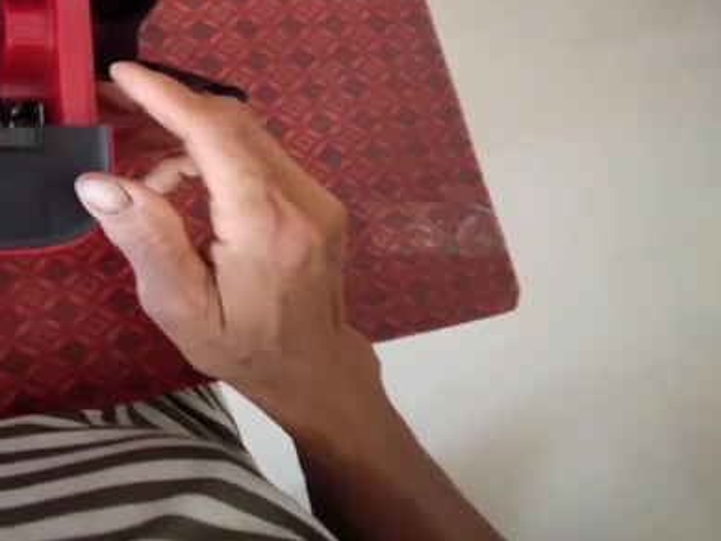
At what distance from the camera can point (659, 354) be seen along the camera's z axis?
2048 mm

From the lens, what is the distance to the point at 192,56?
0.294 metres

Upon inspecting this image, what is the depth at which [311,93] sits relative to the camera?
1.120 ft

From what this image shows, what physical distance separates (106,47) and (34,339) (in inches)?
7.33

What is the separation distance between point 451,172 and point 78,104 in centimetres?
26.3

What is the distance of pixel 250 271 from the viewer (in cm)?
19.4

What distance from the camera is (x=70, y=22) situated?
0.172m

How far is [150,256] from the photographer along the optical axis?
0.180 m

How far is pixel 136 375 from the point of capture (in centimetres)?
31.4

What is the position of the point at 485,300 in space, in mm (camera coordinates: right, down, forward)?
(62, 17, 432)

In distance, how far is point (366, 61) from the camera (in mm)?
359

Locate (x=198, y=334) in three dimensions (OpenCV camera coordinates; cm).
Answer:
(-4.6, 2.9, 20.6)

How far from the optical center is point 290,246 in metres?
0.193

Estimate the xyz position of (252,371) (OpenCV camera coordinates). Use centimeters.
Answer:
(-3.3, 4.4, 22.5)
